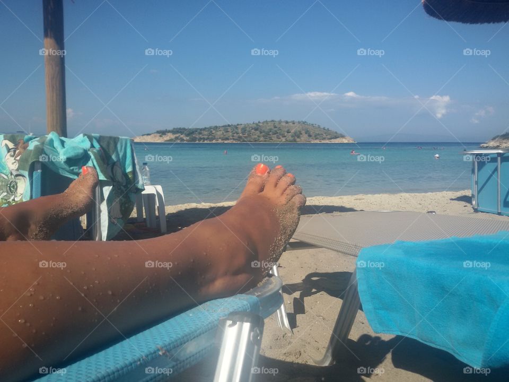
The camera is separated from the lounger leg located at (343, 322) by 1.857 meters.
